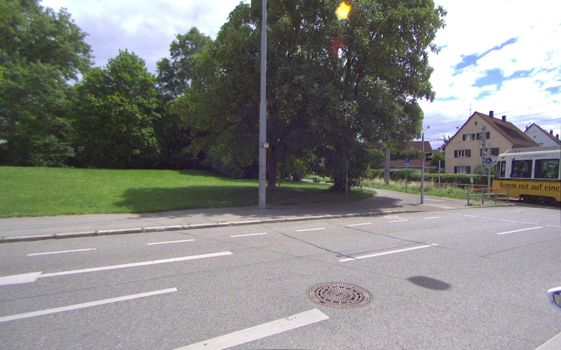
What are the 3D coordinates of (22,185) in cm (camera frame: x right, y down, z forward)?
(-1358, 43, 1500)

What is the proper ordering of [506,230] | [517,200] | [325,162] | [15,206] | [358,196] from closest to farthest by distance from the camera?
[506,230]
[15,206]
[325,162]
[358,196]
[517,200]

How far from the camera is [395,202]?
15296 mm

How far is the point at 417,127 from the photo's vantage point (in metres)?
18.6

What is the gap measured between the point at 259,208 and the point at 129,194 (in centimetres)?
691

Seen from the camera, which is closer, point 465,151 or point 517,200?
point 517,200

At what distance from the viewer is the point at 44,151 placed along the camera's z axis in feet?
117

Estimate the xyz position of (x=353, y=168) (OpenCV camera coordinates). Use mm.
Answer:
(5253, -587, 21146)

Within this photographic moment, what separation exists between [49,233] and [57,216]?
2398 millimetres

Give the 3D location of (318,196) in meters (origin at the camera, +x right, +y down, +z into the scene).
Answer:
(2.01, 1.05, 16.03)

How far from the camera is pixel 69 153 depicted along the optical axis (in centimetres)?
3714

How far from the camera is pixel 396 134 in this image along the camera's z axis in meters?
17.2

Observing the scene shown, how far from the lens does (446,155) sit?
2150 inches

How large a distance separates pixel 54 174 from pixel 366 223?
78.7 feet

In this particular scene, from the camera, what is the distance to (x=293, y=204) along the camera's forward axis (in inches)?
516

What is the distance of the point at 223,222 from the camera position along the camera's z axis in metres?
8.94

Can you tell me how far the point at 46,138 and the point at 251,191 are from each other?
3549cm

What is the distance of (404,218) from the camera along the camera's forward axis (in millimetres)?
10624

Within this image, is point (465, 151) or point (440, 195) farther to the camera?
point (465, 151)

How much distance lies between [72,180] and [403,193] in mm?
22711

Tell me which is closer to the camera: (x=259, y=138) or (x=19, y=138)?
(x=259, y=138)

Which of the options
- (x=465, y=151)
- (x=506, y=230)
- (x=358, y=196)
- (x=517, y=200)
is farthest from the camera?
(x=465, y=151)

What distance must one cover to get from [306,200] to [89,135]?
2916 cm
